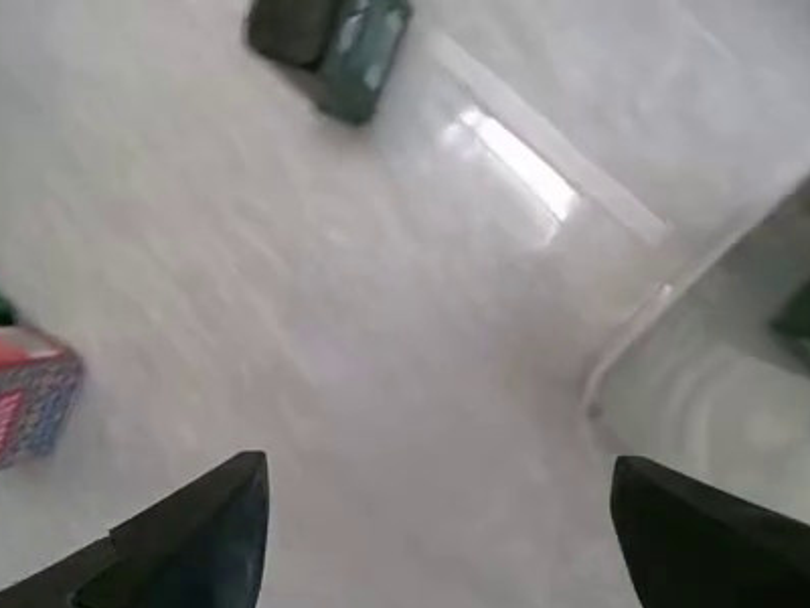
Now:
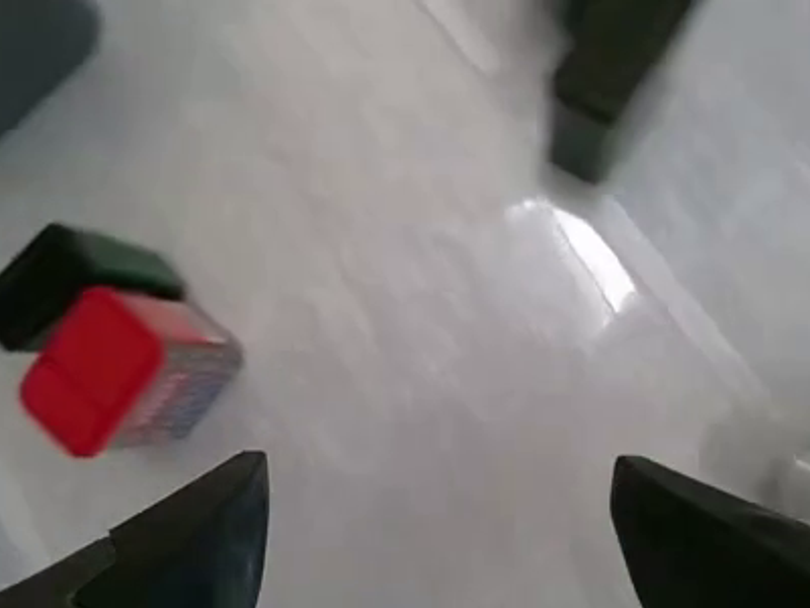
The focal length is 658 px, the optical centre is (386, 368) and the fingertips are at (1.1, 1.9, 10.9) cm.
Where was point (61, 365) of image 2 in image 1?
out of view
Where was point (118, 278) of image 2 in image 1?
out of view
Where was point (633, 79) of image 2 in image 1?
[331, 14]
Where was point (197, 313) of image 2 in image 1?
[28, 331]
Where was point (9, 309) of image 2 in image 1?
out of view
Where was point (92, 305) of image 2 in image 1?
out of view
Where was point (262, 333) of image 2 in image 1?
[97, 337]
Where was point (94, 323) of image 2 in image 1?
out of view
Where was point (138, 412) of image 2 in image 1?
out of view
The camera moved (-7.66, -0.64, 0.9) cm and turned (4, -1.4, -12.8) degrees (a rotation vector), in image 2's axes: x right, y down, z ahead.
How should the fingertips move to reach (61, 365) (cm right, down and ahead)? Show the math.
Same point in image 1: out of view, so can't triangulate
Estimated depth ≈ 27.9 cm
Right of the camera = (x - centre x) × depth / focal length = (61 - 386) × 27.9 / 658 = -13.8 cm
Down from the camera = (y - centre y) × depth / focal length = (365 - 368) × 27.9 / 658 = -0.1 cm
From the fingertips = (right, down, depth) - fingertips = (-13.8, -0.1, 27.9) - (1.1, 1.9, 10.9) = (-14.9, -2.0, 17.0) cm
Between the fingers? no
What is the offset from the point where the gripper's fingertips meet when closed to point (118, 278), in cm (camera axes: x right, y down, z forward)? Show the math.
Same point in image 1: out of view, so can't triangulate
Estimated depth ≈ 29.0 cm
Right of the camera = (x - centre x) × depth / focal length = (118 - 386) × 29.0 / 658 = -11.8 cm
Down from the camera = (y - centre y) × depth / focal length = (278 - 368) × 29.0 / 658 = -4.0 cm
From the fingertips = (right, down, depth) - fingertips = (-11.8, -4.0, 29.0) - (1.1, 1.9, 10.9) = (-12.9, -5.9, 18.1) cm
Between the fingers? no
